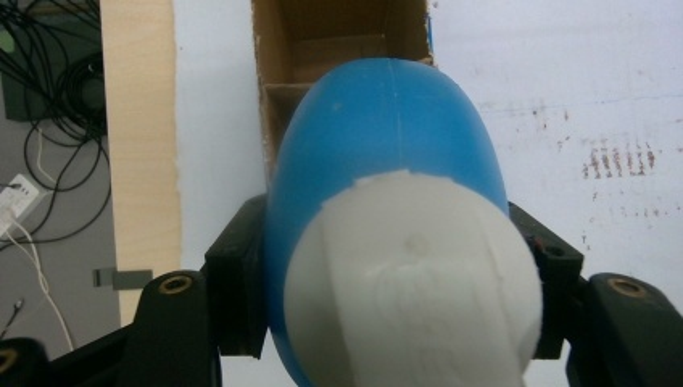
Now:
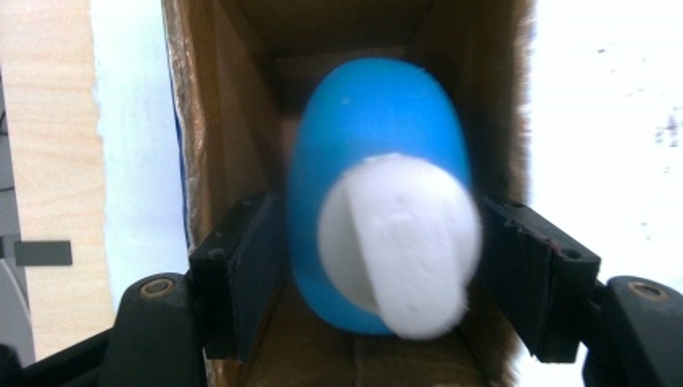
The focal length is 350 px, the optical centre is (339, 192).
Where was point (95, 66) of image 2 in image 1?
[176, 143]
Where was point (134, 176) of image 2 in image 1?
[202, 219]
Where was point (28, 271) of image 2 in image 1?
[120, 294]
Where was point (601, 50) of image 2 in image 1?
[535, 112]
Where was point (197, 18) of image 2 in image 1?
[275, 133]
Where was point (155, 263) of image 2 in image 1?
hidden
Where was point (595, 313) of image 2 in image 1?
on the gripper
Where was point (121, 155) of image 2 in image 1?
[193, 204]
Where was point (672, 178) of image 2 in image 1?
[600, 201]
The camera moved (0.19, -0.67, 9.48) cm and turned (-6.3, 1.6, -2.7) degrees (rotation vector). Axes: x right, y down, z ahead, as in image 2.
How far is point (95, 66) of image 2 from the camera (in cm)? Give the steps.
Match in image 1: (176, 143)
Lens distortion: small
Corrected for the turn = (176, 143) rotated by (6.3, -1.6, 2.7) degrees = (163, 94)
Disparity in x = 163 - 95 = 68 px
Pixels from centre = 163 - 339 = -176 px
Depth = (focal length · move right - pixels from centre · move ahead) / disparity = (350 · 0.19 - (-176) · 9.48) / 68 = (66.5 - (-1668.48)) / 68 = 1734.98 / 68 = 25.5 cm
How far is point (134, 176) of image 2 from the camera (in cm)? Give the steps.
Match in image 1: (202, 219)
Lens distortion: small
Corrected for the turn = (202, 219) rotated by (6.3, -1.6, 2.7) degrees = (191, 174)
Disparity in x = 191 - 134 = 57 px
Pixels from centre = 191 - 339 = -148 px
Depth = (focal length · move right - pixels from centre · move ahead) / disparity = (350 · 0.19 - (-148) · 9.48) / 57 = (66.5 - (-1403.04)) / 57 = 1469.54 / 57 = 25.8 cm
